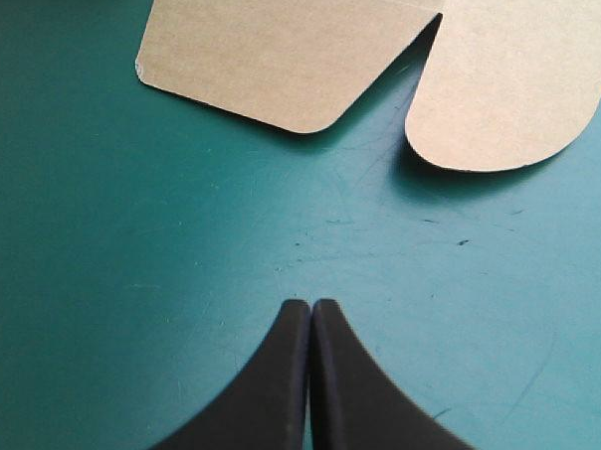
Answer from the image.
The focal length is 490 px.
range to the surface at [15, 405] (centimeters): 21
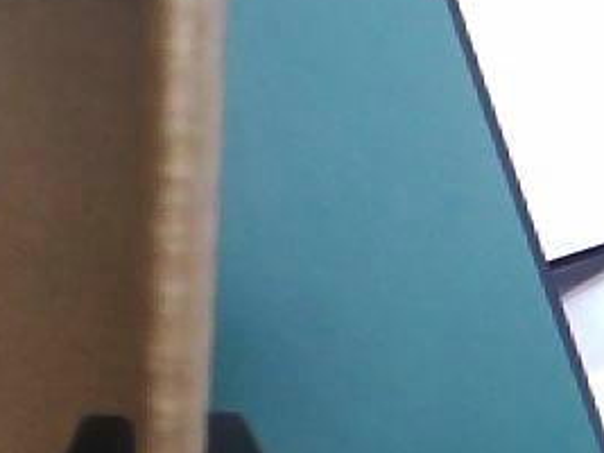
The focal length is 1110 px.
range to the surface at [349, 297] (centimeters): 24
